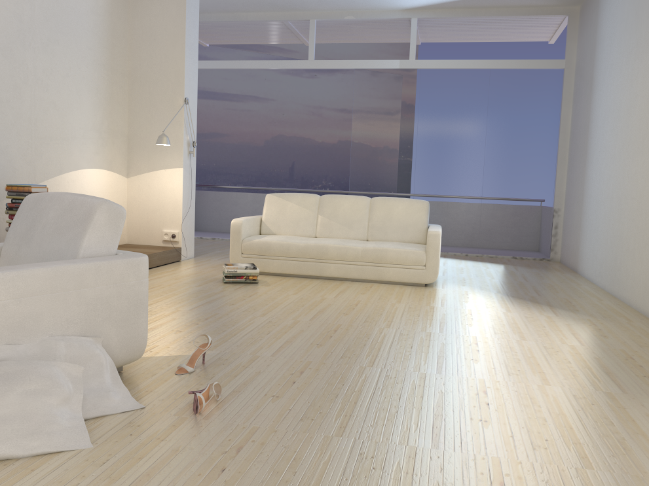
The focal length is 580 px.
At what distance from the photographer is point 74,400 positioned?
2.18 meters

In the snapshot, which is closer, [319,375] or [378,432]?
[378,432]

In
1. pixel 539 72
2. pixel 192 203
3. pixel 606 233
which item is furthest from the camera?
pixel 539 72

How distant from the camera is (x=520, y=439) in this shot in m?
2.25

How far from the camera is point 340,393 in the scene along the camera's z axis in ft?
8.74

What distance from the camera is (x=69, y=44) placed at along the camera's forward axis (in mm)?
5709

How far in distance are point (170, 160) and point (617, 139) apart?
482 cm

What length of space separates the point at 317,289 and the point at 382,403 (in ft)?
9.19

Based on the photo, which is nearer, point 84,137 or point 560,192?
point 84,137

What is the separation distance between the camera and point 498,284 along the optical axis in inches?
238

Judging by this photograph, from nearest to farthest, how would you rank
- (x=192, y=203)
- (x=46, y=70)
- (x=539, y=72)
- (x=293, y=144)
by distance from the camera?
1. (x=46, y=70)
2. (x=192, y=203)
3. (x=539, y=72)
4. (x=293, y=144)

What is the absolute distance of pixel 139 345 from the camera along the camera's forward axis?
2771 millimetres

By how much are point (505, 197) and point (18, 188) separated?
638cm

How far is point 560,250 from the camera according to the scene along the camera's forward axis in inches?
329

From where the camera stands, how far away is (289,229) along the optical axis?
649 cm

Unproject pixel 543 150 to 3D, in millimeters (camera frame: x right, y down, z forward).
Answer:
(3145, -1337, 8335)

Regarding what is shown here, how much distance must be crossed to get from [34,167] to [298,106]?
31.2 feet

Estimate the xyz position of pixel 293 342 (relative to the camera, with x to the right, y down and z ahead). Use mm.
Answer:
(-185, 599, 3497)

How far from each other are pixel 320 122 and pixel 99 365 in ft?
41.4

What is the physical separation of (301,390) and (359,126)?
6671 millimetres

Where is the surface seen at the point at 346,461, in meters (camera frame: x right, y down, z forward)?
(0.08, 0.75, 2.01)

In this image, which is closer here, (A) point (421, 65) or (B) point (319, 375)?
(B) point (319, 375)

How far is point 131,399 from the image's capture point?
2.43 metres
